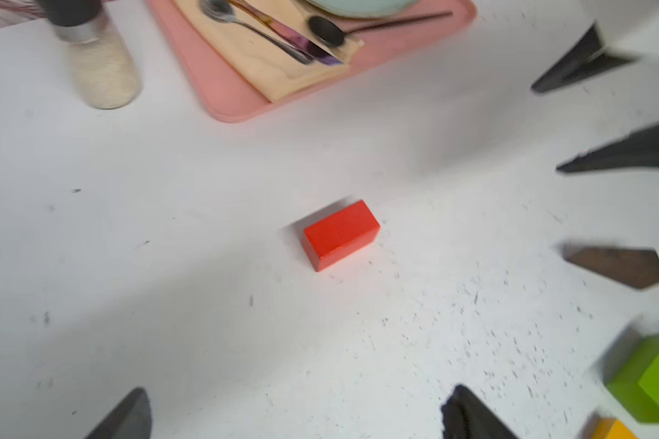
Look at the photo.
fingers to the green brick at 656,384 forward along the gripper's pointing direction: 10.9 cm
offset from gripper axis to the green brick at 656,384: 25.1 cm right; 13.8 cm down
